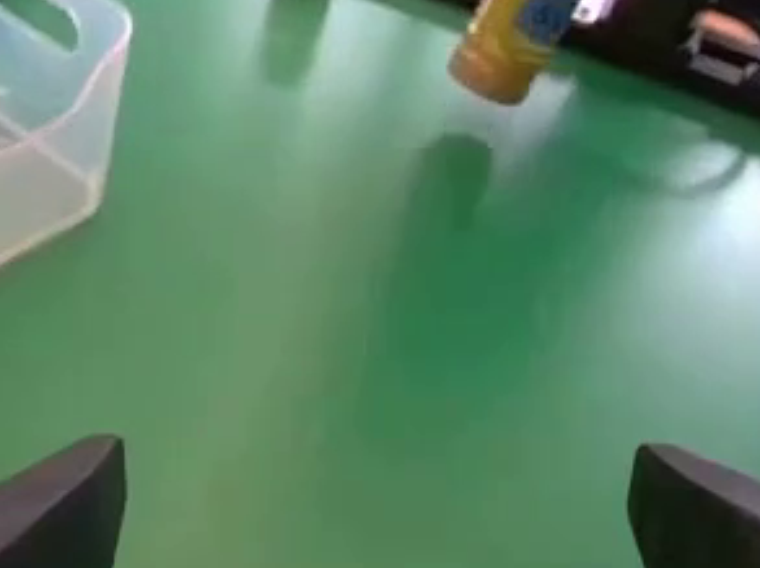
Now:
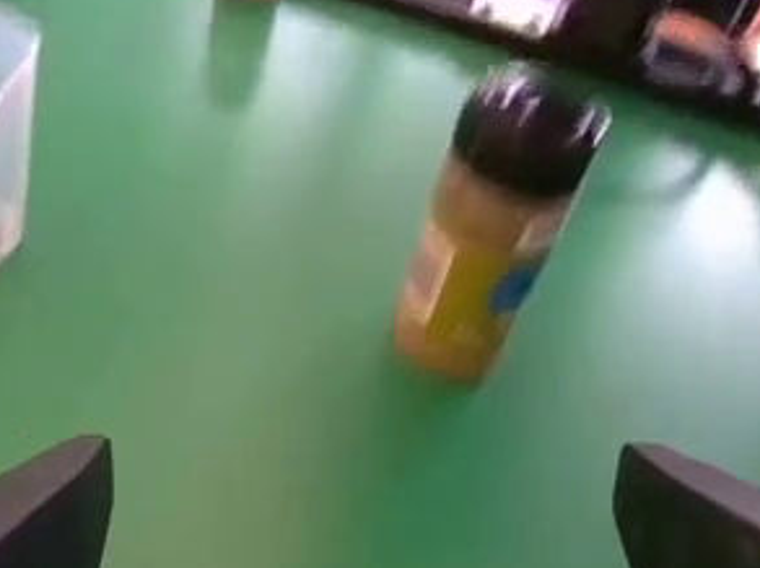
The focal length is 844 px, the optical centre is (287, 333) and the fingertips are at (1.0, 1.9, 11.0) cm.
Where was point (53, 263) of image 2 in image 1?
[128, 226]
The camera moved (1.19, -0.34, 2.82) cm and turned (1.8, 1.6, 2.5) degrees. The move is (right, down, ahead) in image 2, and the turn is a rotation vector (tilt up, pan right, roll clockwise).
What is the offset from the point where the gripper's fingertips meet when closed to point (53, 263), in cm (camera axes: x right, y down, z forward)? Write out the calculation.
Match in image 1: (128, 226)
Lens distortion: small
Corrected for the turn = (128, 226) rotated by (-1.8, -1.6, -2.5) degrees = (100, 260)
Parallax in x = 100 - 53 = 47 px
Pixels from centre = 100 - 287 = -187 px
Depth = (focal length * move right - pixels from centre * move ahead) / parallax = (844 * 1.19 - (-187) * 2.82) / 47 = (1004.36 - (-527.34)) / 47 = 1531.7 / 47 = 32.6 cm
Right of the camera = (x - centre x) * depth / focal length = (53 - 287) * 32.6 / 844 = -9.0 cm
Down from the camera = (y - centre y) * depth / focal length = (263 - 333) * 32.6 / 844 = -2.7 cm
From the fingertips = (right, down, depth) - fingertips = (-9.0, -2.7, 32.6) - (1.0, 1.9, 11.0) = (-10.0, -4.6, 21.6) cm
Would the fingertips close on that exact spot? no
